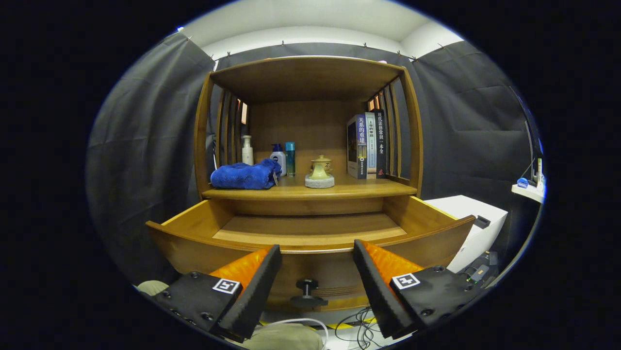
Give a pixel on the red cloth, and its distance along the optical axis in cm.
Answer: Red cloth not visible.
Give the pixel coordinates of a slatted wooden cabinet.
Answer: (x=310, y=121)
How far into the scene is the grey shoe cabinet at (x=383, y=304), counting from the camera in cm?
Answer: Not found.
